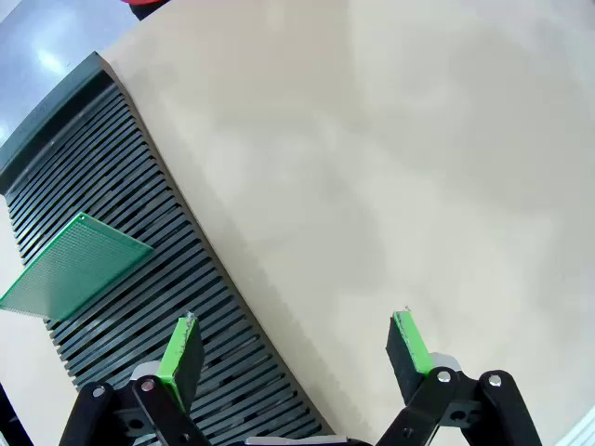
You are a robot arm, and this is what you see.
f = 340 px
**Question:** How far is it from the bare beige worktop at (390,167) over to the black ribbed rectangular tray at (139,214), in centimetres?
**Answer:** 19.9 centimetres

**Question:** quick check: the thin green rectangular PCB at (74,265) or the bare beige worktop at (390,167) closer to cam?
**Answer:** The thin green rectangular PCB

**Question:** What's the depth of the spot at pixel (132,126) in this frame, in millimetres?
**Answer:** 257 millimetres

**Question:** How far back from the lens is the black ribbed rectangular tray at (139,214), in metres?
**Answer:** 0.244 metres

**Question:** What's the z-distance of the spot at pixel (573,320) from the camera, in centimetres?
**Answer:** 21.8 centimetres

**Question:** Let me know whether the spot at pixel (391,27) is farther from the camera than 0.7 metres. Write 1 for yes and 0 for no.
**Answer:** 0

